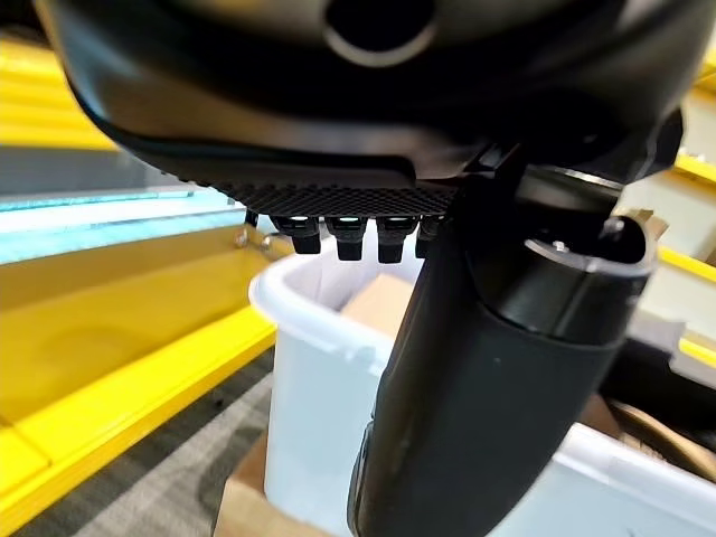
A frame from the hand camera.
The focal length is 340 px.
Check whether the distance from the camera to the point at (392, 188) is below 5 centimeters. No.
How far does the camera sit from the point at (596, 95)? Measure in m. About 0.045 meters from the camera.
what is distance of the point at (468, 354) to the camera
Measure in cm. That's 6.0 centimeters.
